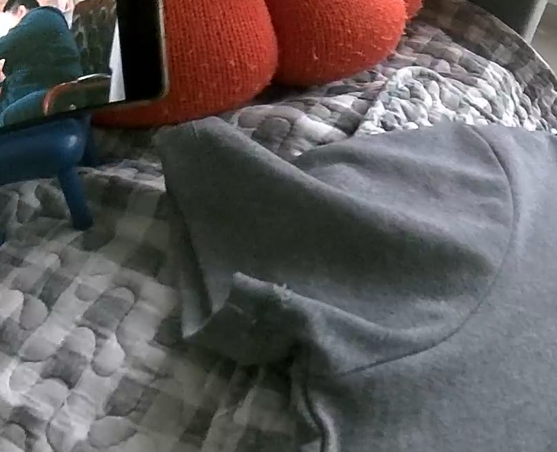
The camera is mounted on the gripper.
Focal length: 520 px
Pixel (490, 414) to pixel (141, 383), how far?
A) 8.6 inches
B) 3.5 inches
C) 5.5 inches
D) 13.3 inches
C

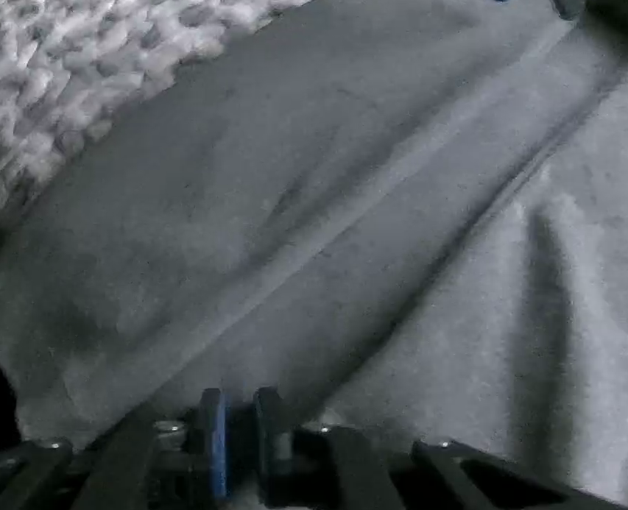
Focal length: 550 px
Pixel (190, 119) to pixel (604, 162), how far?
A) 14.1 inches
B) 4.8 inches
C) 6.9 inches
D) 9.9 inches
C

